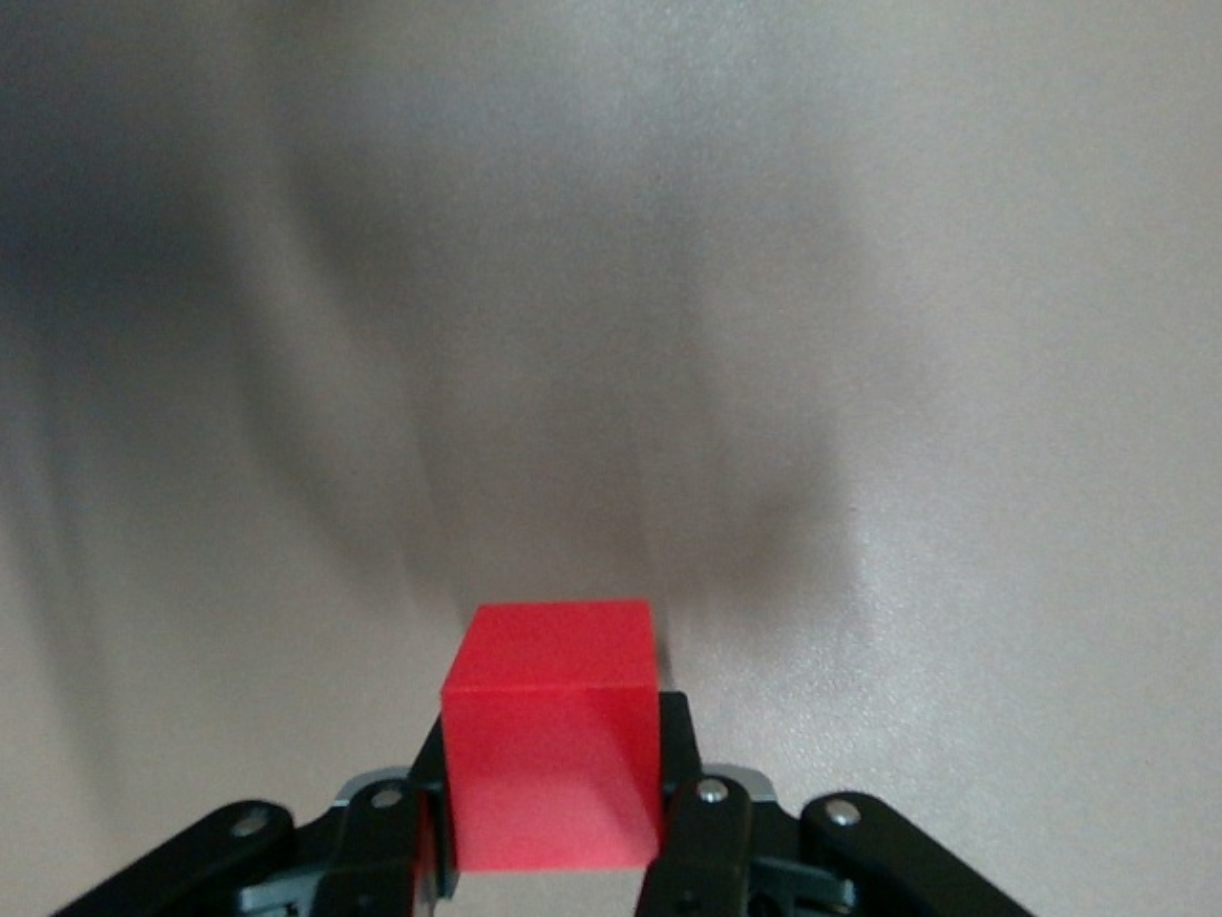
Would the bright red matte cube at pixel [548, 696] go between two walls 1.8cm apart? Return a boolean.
False
